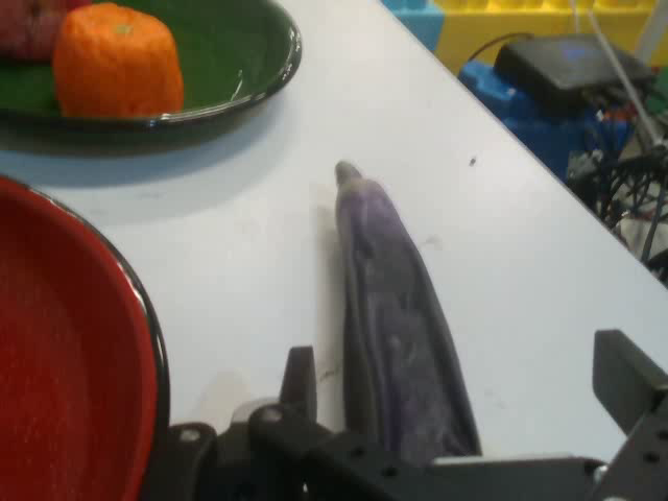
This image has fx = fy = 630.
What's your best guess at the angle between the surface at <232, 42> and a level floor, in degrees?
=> 32
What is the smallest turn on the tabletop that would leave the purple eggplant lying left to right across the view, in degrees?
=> 83
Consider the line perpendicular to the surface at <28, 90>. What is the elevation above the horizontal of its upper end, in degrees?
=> 89
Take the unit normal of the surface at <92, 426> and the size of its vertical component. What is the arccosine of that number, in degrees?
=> 31
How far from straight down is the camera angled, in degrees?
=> 48
